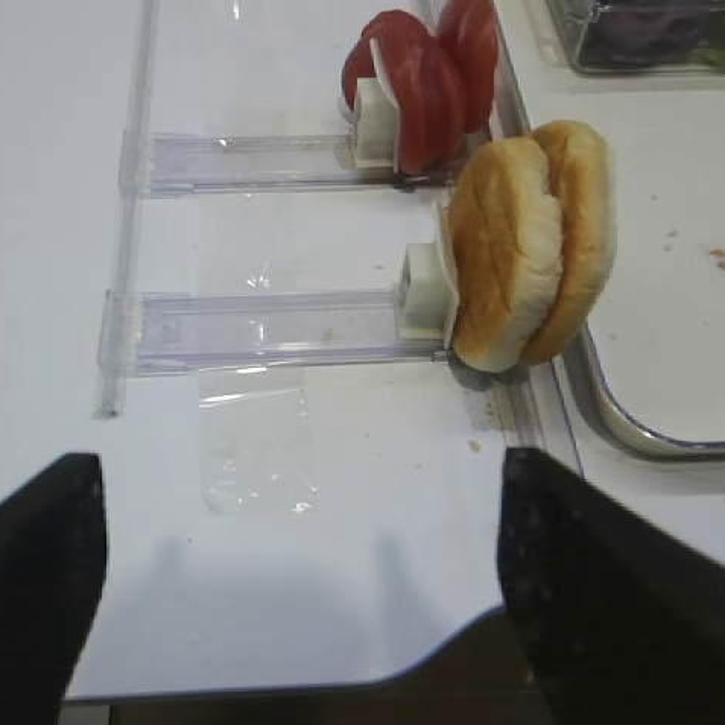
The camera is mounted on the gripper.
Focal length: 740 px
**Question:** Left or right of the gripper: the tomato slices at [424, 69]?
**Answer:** Right.

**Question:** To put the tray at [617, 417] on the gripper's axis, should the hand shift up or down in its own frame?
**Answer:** Down.

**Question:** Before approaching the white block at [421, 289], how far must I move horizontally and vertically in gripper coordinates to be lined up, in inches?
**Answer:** Right 2.0in and down 0.9in.

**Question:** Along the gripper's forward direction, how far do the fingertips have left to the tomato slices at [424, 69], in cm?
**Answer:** 24.8cm.

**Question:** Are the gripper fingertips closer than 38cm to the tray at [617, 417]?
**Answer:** Yes.

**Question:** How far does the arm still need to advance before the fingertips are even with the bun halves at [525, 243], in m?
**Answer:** 0.139m.

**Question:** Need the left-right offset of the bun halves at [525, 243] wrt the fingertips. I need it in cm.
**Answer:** Right 7.6cm.

